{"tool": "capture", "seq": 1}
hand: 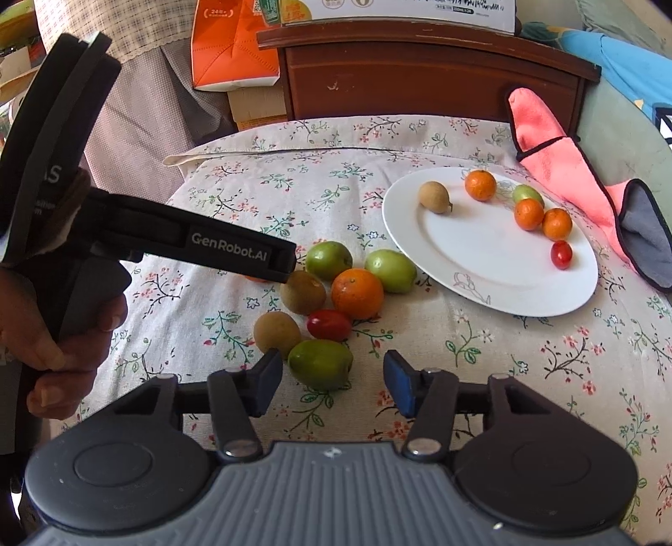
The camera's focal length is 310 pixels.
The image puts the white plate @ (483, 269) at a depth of 8.5 inches.
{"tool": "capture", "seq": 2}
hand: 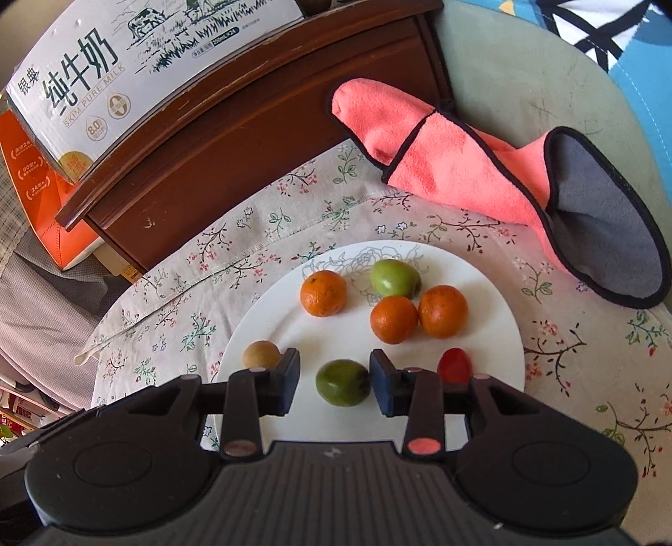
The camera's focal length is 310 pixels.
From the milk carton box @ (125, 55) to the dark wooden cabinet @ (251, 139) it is 7.5 inches.
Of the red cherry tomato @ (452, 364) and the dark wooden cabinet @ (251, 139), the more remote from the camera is the dark wooden cabinet.
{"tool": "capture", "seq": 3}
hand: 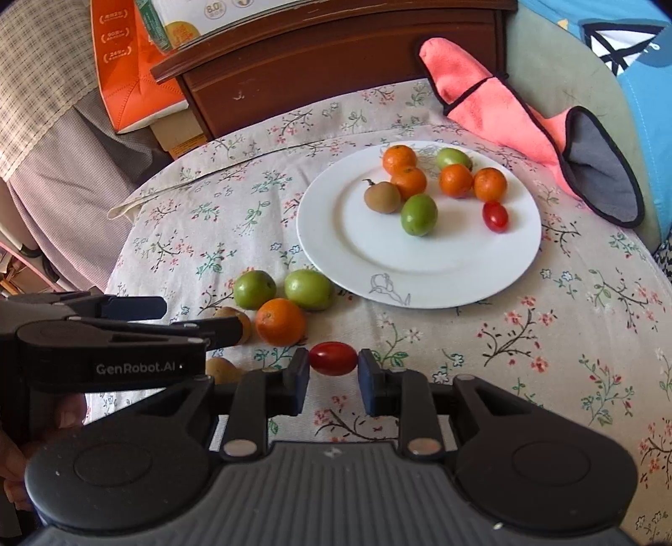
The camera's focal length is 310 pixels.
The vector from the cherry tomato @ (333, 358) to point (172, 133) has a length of 22.2 inches.
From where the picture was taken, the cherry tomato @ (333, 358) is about 5.2 inches away.
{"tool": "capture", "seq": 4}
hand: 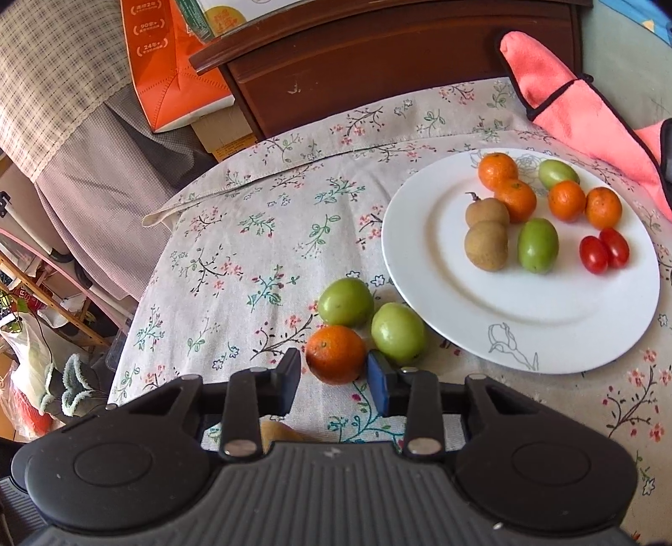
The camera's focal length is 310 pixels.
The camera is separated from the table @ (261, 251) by 10.5 inches.
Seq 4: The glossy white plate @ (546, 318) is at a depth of 5.6 inches.
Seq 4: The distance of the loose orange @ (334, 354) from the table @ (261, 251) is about 5.9 inches.
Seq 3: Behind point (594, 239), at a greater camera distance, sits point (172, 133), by 11.5 inches.
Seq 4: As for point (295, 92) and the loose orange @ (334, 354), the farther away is point (295, 92).
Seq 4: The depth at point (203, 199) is 14.6 inches.
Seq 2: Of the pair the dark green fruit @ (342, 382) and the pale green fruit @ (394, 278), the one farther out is the pale green fruit.
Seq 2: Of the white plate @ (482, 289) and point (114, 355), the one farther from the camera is point (114, 355).
